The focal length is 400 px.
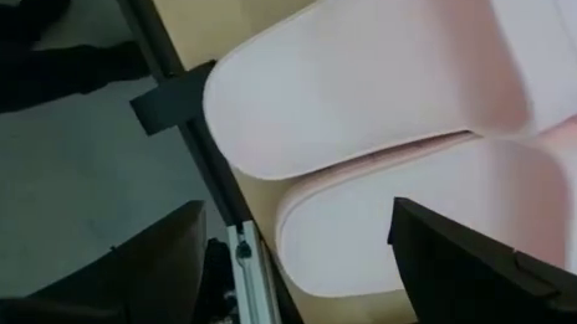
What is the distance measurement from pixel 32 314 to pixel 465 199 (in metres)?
0.229

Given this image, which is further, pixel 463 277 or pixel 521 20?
pixel 521 20

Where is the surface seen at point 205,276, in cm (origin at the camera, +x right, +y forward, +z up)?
(-5.7, 27.3, -7.8)

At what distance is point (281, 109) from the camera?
203 millimetres

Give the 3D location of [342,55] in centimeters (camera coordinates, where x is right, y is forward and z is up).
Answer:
(2.6, 19.8, 5.2)

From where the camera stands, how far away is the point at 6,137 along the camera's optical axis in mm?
1019

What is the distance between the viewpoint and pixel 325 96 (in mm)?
203

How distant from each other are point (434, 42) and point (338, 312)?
188 millimetres

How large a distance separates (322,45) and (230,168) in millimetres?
97

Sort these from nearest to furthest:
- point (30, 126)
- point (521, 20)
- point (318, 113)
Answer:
1. point (521, 20)
2. point (318, 113)
3. point (30, 126)

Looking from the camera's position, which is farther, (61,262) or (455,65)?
(61,262)

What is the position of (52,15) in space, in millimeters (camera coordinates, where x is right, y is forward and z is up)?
(-569, 914, 354)

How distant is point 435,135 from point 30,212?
3.974 ft

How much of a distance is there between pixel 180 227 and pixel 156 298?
0.064ft

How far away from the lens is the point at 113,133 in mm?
981

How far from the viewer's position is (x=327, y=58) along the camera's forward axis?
0.197 meters

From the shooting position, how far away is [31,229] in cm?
111.5

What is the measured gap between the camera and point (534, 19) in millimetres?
153

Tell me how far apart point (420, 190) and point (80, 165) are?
1.013m

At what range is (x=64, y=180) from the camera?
1.047 m

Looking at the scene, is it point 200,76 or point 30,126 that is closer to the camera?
point 200,76

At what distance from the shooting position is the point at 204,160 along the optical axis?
0.818ft

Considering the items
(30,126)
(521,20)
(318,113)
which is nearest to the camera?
(521,20)
